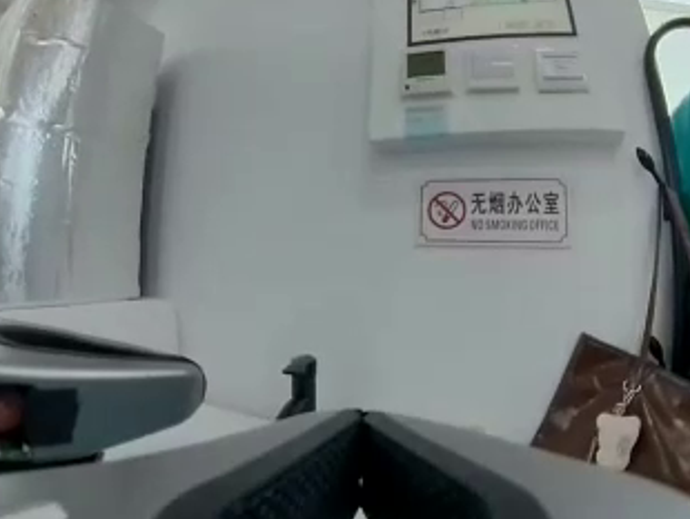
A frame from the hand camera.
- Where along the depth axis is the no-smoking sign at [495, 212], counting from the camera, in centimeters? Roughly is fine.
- 52 cm
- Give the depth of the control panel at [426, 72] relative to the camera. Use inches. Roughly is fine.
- 21 in
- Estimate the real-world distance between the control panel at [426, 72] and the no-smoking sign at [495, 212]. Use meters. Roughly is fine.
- 0.26 m
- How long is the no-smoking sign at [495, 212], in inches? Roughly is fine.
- 9 in
